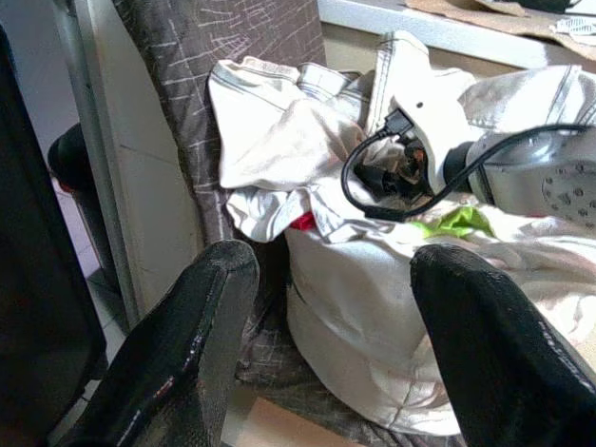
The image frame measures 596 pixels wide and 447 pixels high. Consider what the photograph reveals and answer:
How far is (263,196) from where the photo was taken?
1.279ft

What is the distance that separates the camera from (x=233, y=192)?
396 millimetres

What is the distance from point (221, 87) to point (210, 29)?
0.176ft

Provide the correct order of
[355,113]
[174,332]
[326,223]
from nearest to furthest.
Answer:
[174,332] → [326,223] → [355,113]

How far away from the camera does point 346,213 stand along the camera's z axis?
13.31 inches

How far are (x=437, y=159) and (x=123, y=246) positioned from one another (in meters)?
0.582

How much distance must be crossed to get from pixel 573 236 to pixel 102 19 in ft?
1.734

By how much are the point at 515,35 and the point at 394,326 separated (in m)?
0.484

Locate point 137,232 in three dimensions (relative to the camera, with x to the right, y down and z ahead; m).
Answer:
(-0.272, 0.015, 0.655)

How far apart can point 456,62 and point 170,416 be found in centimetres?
66.7

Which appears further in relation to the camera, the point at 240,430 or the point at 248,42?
the point at 240,430

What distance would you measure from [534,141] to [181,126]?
291mm

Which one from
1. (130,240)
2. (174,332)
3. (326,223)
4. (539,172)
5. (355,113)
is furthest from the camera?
(130,240)

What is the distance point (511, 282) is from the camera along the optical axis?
0.074 m

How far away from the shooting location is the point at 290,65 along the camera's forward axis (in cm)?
48.5

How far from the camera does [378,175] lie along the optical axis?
0.370m

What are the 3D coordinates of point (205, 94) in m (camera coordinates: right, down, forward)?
(-0.083, -0.116, 0.348)

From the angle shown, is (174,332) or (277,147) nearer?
(174,332)

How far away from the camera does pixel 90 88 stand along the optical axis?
0.508 m

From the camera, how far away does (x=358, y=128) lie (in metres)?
0.413

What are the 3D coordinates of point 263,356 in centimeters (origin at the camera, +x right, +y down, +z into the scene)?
(-4.4, 17.0, 49.7)

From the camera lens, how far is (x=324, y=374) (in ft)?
1.498

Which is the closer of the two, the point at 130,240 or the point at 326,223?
the point at 326,223
